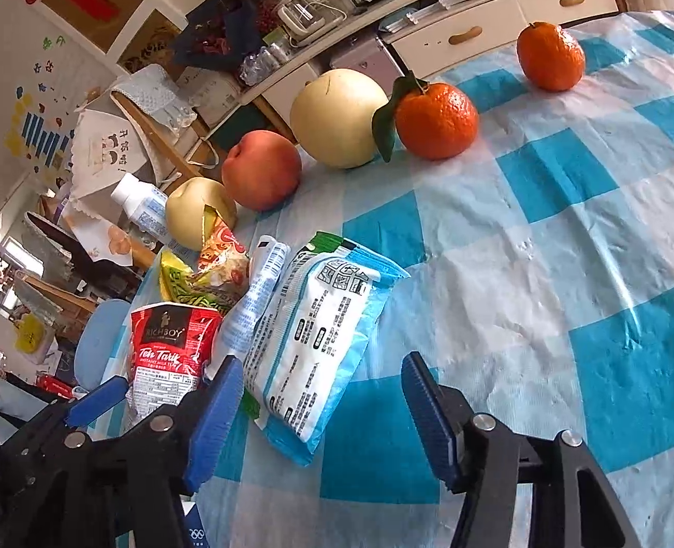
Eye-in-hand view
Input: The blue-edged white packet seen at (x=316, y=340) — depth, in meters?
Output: I'd say 0.140 meters.
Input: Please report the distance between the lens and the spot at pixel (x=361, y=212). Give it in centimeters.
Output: That's 21.2 centimeters.
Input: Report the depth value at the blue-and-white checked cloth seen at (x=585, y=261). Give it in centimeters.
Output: Looks like 10.3 centimeters.
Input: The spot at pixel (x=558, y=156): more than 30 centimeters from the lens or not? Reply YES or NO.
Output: NO
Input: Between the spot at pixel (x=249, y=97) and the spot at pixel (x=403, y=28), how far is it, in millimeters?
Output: Somewhere around 684 millimeters.
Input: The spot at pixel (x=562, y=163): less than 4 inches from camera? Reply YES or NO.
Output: NO
